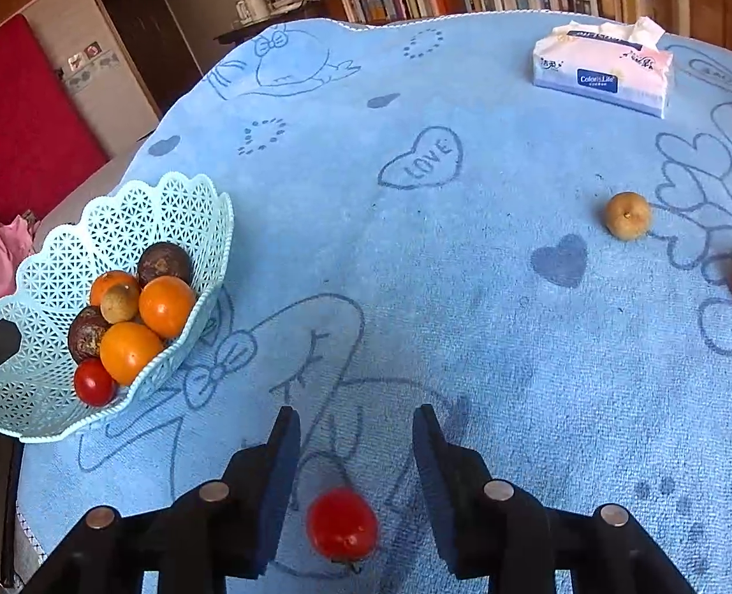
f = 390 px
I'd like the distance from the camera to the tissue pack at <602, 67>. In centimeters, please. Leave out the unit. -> 24.3
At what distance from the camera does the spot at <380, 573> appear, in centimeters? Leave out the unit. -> 11.6
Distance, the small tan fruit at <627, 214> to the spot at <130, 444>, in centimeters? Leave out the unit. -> 29.5
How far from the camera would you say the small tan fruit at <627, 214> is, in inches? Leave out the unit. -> 6.6
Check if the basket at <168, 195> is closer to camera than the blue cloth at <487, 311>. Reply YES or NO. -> NO
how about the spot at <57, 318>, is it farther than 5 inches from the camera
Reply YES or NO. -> YES
